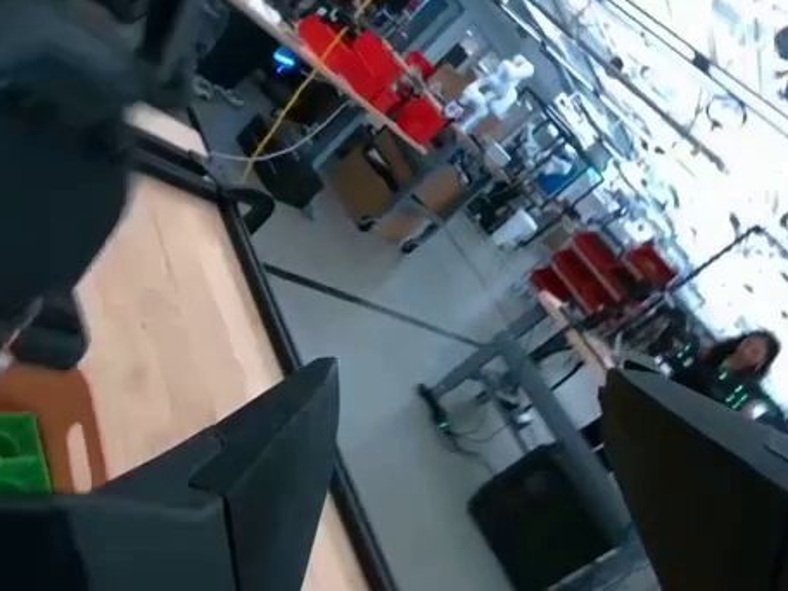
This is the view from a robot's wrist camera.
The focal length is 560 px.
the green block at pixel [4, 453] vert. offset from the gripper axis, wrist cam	151 mm down
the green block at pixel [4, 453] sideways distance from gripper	247 mm to the left
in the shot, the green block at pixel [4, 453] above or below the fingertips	below
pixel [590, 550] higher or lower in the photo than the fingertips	lower
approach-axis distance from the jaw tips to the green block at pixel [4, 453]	170 mm
